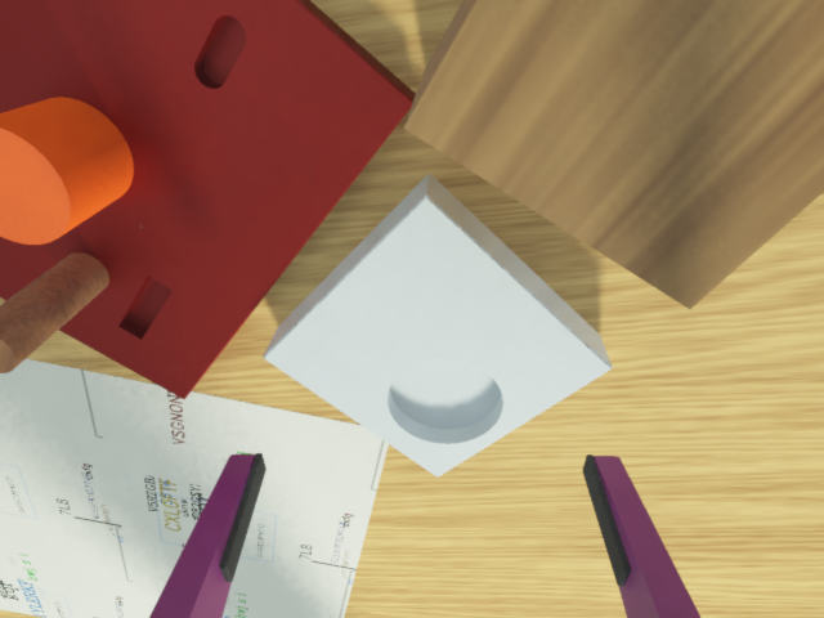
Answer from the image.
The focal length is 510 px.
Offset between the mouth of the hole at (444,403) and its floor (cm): 0.7
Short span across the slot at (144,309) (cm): 0.8
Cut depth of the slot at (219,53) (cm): 0.5
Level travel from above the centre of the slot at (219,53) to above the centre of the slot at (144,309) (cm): 8.1
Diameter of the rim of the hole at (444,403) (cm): 3.6
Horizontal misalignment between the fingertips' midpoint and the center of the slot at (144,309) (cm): 9.2
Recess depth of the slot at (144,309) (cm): 0.4
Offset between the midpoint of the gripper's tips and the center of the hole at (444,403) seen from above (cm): 0.5
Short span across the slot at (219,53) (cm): 0.8
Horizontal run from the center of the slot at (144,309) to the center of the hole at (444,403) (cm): 9.7
